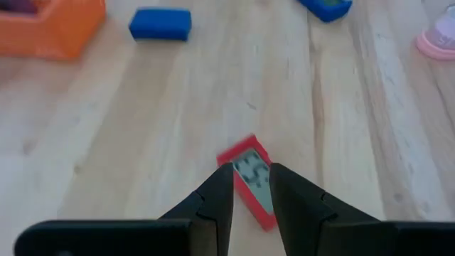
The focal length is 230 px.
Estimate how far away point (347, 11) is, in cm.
26.6
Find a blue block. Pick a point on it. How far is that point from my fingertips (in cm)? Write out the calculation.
Where the fingertips would meet: at (250, 171), depth ≈ 11.0 cm
Blue block: at (157, 23), depth ≈ 24.6 cm
Forward = object depth − fingertip depth = 24.6 − 11.0 = 13.6 cm
Right of the fingertips ≈ -8.7 cm
Down from the fingertips ≈ -13.4 cm
Distance = √(forward² + right² + down²) = √(13.6² + (-8.7)² + (-13.4)²) = 21.0 cm
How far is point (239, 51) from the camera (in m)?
0.247
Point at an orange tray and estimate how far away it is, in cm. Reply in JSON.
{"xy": [50, 35], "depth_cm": 20.3}
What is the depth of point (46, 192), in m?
0.174
